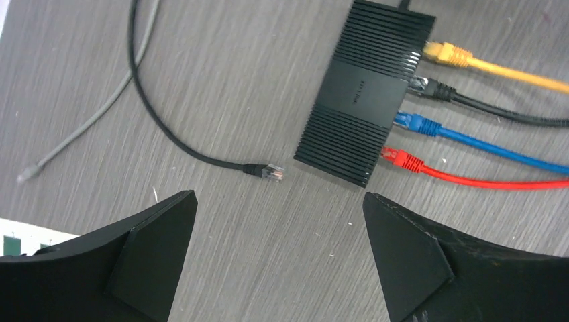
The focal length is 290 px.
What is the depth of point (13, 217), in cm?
40.2
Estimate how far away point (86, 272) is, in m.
0.07
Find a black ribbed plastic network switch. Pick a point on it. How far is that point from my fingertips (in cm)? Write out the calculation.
Where the fingertips would meet: pixel (278, 197), depth ≈ 14.9 cm
Black ribbed plastic network switch: pixel (386, 31), depth ≈ 22.4 cm
Ahead = object depth − fingertip depth = 22.4 − 14.9 = 7.5 cm
Right of the fingertips ≈ 8.2 cm
Down from the fingertips ≈ -11.9 cm
Straight-line distance = √(ahead² + right² + down²) = √(7.5² + 8.2² + (-11.9)²) = 16.3 cm
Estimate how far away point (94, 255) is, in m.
0.07
